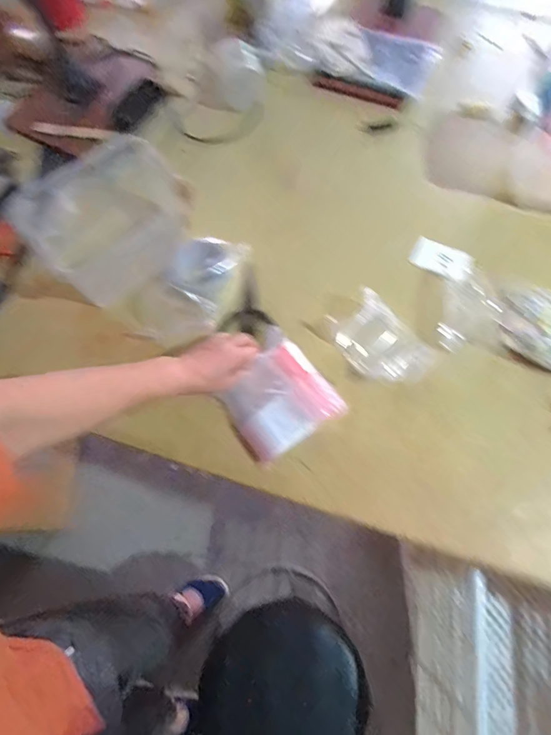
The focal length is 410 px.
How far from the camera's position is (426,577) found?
34.68 inches

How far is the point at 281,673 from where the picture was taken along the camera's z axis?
2.520 ft

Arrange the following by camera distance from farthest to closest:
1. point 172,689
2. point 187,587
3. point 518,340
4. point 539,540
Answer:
1. point 187,587
2. point 172,689
3. point 518,340
4. point 539,540

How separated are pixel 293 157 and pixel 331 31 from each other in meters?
0.281

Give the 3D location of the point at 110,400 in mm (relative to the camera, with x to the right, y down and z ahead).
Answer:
(-190, 38, 470)

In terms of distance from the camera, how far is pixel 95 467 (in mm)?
1297

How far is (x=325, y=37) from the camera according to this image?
0.851 metres

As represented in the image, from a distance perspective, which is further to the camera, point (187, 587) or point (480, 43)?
point (187, 587)

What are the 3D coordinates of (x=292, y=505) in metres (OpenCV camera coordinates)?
(0.054, 0.432, 1.275)

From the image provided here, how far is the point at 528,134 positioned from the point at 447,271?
33.2 centimetres

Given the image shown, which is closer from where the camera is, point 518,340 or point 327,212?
point 518,340

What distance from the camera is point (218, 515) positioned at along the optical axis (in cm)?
129.9

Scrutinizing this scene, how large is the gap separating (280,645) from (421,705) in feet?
0.999

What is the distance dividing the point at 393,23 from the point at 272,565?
4.617ft

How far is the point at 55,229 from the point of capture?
0.735 m

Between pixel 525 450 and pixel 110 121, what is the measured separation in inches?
38.17

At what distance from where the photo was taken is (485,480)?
1.975 feet

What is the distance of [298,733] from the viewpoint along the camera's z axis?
2.354 ft

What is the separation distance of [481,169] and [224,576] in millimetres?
1217

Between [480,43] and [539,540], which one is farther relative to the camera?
[480,43]

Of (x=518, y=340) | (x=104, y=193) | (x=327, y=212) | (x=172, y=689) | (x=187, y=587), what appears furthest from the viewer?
(x=187, y=587)

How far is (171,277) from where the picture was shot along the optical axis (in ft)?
2.198

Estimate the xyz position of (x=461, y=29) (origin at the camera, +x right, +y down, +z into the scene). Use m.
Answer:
(0.401, -0.726, 0.878)
